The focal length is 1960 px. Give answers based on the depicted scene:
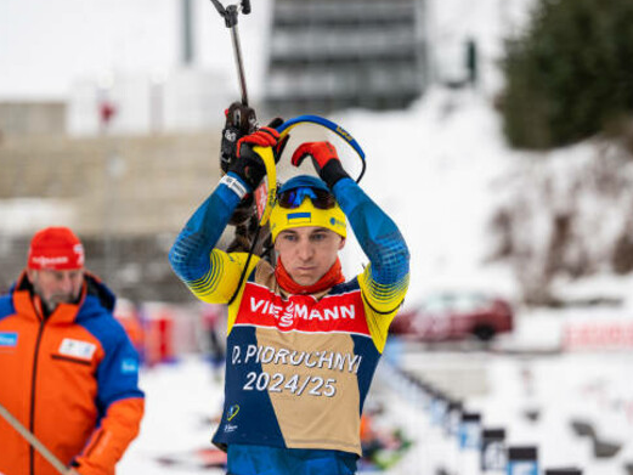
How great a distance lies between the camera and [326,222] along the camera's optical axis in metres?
6.00

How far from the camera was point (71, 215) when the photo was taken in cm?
7168

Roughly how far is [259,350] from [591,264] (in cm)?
5004

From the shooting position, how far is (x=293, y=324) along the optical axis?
5.87m

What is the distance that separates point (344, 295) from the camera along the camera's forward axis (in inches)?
237

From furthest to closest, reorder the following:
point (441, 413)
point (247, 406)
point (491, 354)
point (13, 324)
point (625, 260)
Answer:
point (625, 260) > point (491, 354) > point (441, 413) > point (13, 324) > point (247, 406)

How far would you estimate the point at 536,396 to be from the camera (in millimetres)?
25755

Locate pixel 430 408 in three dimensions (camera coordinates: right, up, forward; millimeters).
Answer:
(983, -1475, 16893)

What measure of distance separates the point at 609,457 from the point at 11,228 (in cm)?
5694

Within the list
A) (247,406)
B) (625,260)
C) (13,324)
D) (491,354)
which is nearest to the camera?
(247,406)

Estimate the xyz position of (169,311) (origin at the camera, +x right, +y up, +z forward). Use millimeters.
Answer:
(-3116, -1571, 41633)

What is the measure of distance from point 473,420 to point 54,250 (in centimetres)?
612

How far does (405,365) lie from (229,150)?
23.5 m

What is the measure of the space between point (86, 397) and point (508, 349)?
30.3 m

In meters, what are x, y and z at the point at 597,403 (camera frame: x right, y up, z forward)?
(3.42, -2.03, 23.91)

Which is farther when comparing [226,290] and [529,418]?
[529,418]

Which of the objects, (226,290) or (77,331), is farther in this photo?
(77,331)

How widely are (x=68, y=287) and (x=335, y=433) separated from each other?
2.39m

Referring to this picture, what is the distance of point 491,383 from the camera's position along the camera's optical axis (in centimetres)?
2885

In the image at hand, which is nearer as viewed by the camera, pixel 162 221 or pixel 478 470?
pixel 478 470

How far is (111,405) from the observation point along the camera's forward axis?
24.5 ft

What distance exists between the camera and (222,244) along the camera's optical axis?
45.5 meters

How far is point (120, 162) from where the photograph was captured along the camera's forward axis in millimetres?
77123
